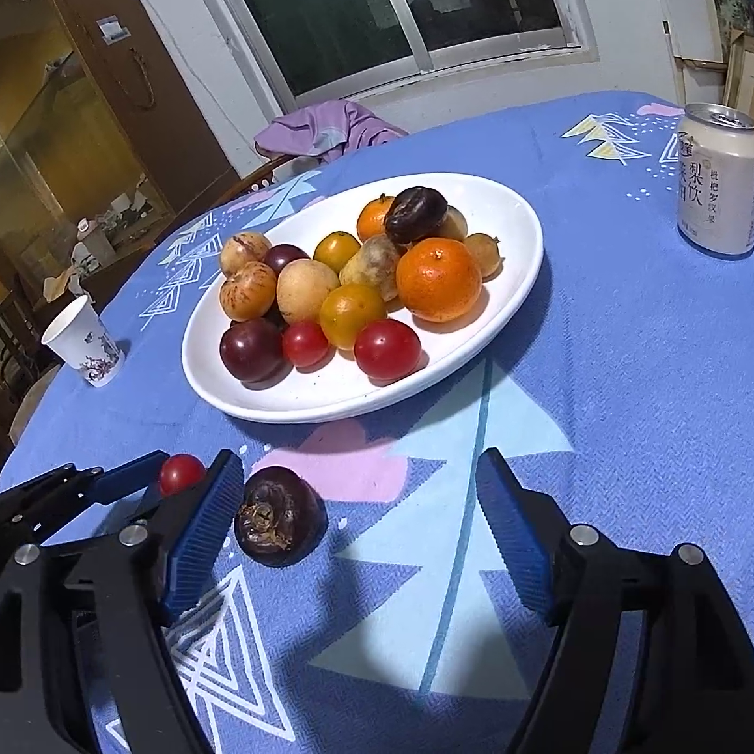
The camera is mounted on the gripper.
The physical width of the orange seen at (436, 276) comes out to 45 mm.
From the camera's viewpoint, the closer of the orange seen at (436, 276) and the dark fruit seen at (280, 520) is the dark fruit.
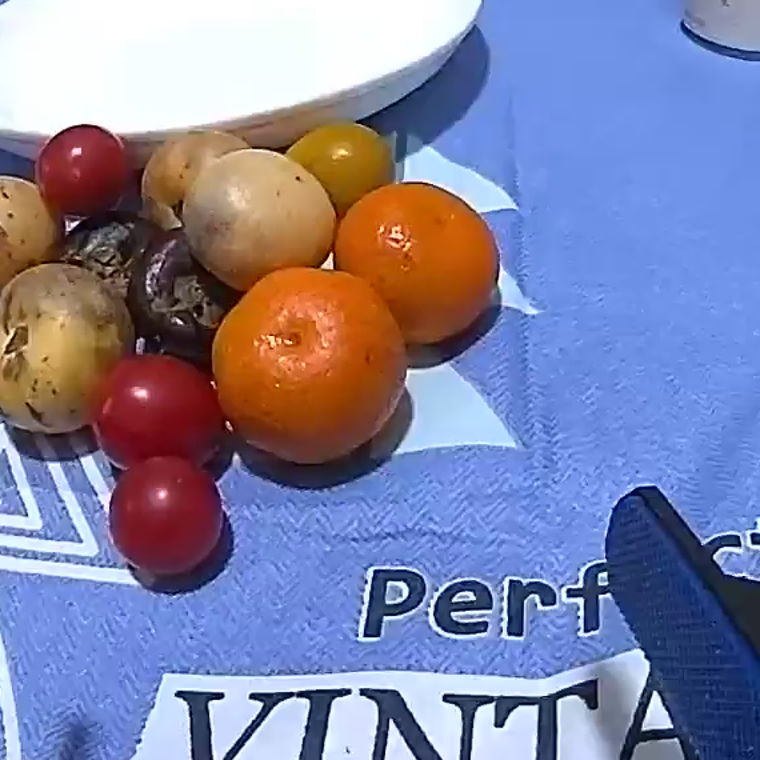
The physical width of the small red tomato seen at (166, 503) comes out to 25 mm.
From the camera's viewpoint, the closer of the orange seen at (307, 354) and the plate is the orange.
